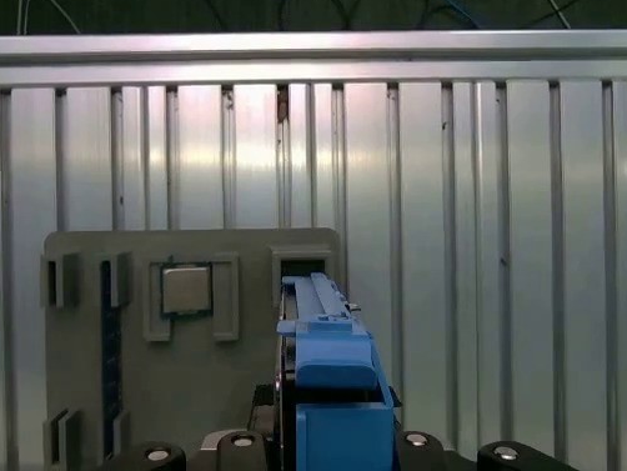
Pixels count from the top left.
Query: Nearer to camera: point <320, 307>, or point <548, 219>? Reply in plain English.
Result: Point <320, 307> is in front.
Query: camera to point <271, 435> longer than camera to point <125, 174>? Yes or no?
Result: No
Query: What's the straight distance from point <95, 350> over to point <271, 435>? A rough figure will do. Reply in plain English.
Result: They're about 0.27 metres apart.
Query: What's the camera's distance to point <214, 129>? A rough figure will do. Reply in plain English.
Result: About 0.35 metres.
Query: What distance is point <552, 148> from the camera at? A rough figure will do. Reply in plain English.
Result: 0.37 metres from the camera.
